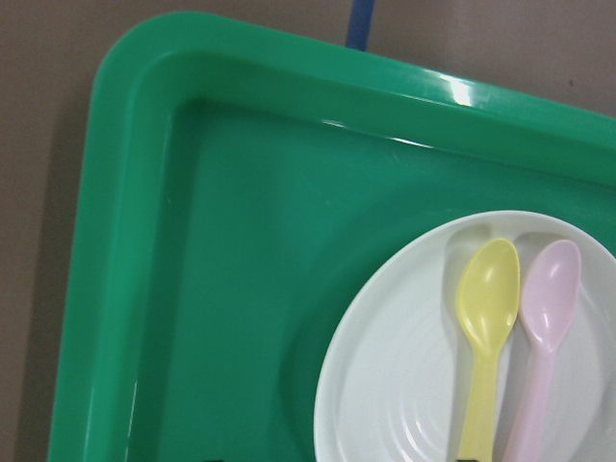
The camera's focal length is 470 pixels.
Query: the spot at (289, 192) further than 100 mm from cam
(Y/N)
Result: Y.
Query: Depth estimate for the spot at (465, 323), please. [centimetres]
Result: Approximately 23.3 cm.
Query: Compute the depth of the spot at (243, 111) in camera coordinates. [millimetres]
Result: 208 mm or so.
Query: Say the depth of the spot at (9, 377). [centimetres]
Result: It's roughly 20.3 cm from the lens.
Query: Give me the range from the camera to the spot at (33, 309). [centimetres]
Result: Close to 20.3 cm.
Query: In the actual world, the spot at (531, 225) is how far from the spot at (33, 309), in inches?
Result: Close to 9.2 in.
